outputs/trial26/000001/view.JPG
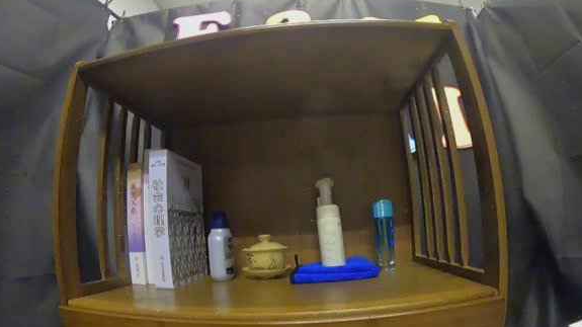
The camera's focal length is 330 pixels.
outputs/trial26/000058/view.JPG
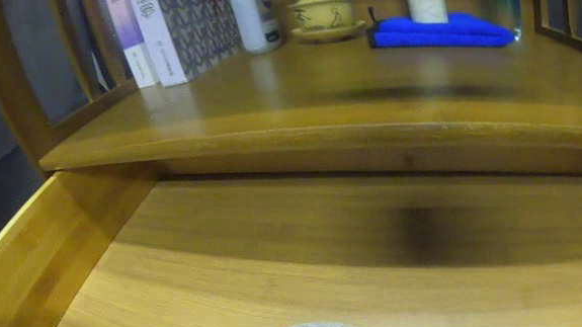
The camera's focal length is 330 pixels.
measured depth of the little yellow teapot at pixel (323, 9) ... 325 millimeters.
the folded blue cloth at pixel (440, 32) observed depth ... 279 millimeters.
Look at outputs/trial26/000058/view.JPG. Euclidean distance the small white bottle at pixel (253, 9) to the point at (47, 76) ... 234 millimeters.
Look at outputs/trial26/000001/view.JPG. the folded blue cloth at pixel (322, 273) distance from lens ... 525 millimeters.
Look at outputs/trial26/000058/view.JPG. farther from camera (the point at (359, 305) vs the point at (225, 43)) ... The point at (225, 43).
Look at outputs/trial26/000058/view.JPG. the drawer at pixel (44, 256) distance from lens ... 217 millimeters.
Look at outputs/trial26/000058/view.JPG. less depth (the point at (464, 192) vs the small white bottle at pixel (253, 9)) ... The point at (464, 192).
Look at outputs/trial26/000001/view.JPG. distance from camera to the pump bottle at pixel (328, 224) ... 689 millimeters.
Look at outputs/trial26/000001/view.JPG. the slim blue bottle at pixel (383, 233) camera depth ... 671 millimeters.
